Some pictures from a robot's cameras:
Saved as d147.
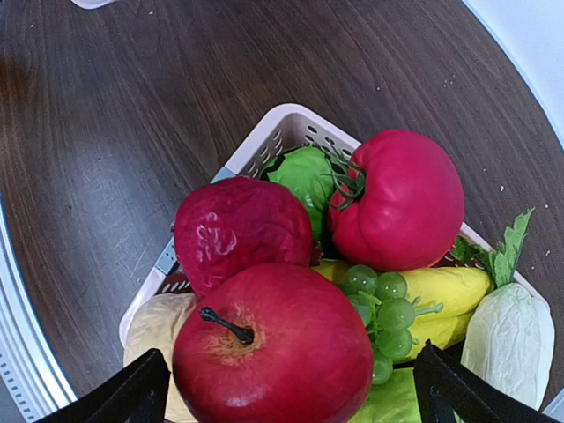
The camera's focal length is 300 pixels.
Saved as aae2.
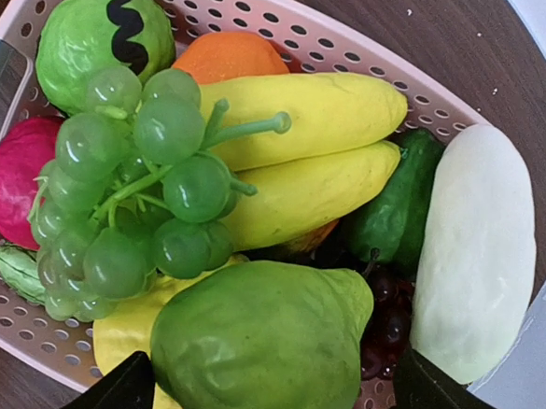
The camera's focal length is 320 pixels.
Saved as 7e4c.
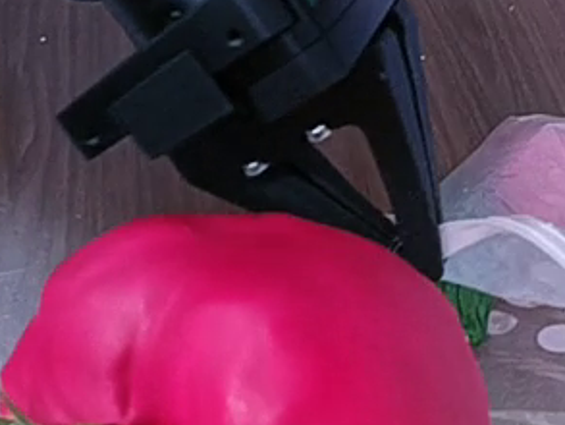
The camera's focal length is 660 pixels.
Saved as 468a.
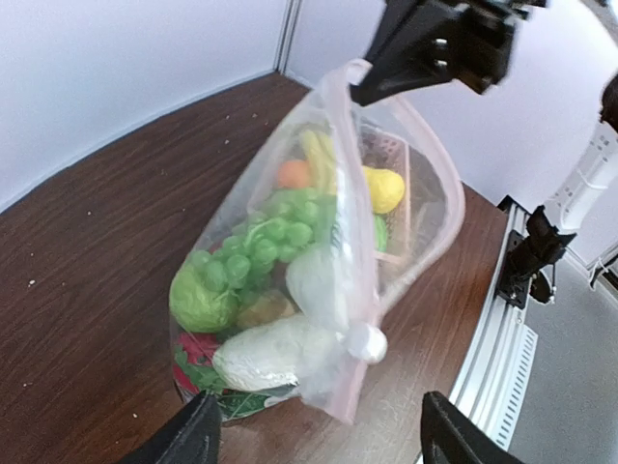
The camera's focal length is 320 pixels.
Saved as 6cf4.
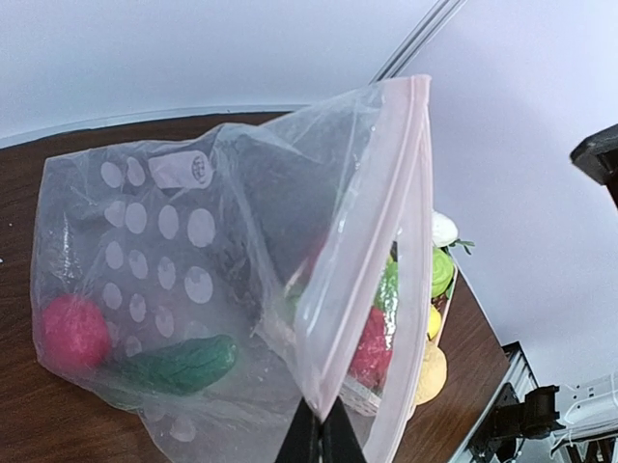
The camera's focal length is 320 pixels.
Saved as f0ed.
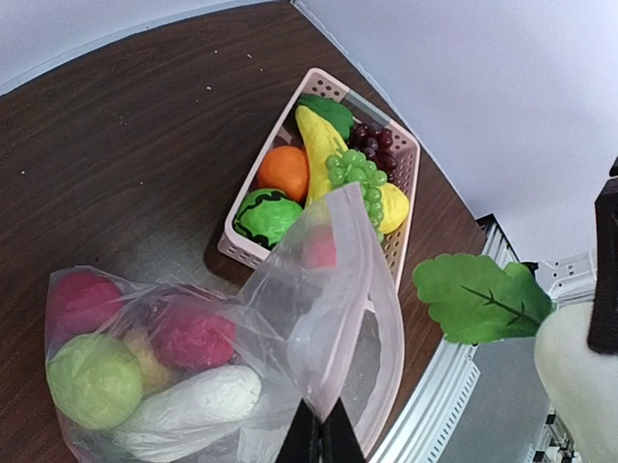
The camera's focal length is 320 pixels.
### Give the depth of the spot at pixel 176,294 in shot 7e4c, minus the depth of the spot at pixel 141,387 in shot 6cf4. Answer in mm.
-105 mm

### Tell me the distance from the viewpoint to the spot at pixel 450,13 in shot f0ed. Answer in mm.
467 mm

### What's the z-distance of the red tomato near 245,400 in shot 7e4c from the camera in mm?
65 mm

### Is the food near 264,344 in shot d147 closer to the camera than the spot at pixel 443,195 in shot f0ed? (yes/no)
Yes

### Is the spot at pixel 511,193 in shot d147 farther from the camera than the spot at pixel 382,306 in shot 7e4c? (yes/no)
Yes

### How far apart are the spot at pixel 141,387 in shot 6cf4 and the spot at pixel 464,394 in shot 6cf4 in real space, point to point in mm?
524 mm

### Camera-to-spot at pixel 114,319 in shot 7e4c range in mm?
75 mm

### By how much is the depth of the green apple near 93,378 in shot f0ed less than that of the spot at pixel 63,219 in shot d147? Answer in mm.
63 mm

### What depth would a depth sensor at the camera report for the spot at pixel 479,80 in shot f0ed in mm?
517 mm

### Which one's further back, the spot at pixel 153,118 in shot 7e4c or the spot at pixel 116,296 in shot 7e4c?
The spot at pixel 153,118 in shot 7e4c

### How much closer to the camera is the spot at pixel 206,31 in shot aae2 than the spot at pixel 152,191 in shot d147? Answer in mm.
100 mm

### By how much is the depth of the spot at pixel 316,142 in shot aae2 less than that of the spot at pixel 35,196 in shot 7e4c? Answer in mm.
336 mm

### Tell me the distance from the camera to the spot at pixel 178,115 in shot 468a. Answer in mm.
591 mm

